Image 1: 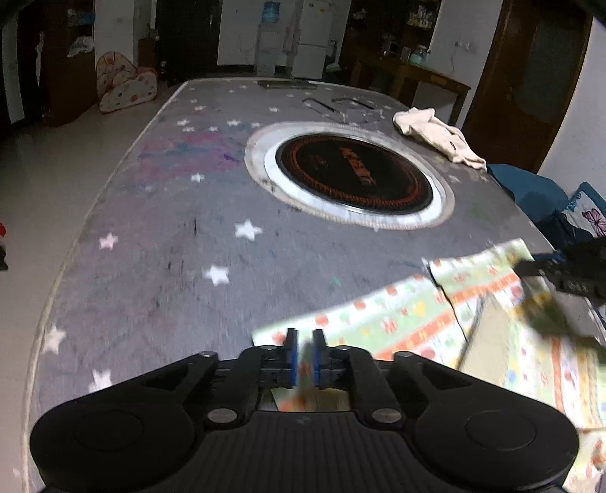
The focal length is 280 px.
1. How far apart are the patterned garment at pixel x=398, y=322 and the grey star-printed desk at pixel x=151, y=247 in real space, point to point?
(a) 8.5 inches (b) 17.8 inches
a
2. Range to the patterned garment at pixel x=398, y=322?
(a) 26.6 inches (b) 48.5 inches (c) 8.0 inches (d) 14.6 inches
c
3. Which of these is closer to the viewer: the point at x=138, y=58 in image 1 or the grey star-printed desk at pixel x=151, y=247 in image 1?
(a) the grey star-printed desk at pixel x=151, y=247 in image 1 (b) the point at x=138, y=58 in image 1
a
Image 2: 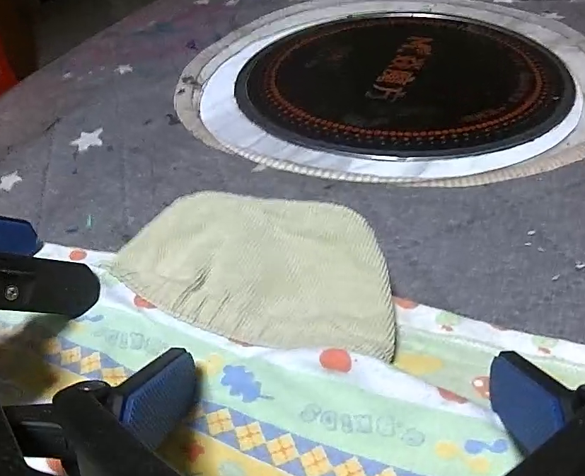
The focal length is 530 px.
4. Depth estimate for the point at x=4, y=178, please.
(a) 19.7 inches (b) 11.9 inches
b
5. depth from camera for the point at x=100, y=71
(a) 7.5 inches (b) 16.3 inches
b
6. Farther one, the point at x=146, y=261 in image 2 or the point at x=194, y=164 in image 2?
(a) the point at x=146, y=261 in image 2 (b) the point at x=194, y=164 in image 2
b
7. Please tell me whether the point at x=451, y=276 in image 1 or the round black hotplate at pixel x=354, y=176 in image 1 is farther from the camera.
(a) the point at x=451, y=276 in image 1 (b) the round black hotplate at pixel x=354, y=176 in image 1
b
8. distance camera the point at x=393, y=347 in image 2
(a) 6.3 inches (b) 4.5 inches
a
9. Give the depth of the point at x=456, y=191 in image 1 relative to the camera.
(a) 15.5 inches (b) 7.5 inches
a
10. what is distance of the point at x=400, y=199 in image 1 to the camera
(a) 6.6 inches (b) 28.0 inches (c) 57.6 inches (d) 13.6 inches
d
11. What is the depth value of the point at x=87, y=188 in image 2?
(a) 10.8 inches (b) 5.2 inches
a
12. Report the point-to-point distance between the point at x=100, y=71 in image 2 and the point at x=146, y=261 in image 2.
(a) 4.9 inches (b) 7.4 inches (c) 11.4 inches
c
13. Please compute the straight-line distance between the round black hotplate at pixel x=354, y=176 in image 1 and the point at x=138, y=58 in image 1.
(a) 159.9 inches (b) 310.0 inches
a
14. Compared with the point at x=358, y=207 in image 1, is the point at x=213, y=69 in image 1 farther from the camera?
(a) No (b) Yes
b
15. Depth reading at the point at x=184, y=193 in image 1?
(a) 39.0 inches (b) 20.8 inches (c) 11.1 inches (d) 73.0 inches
c
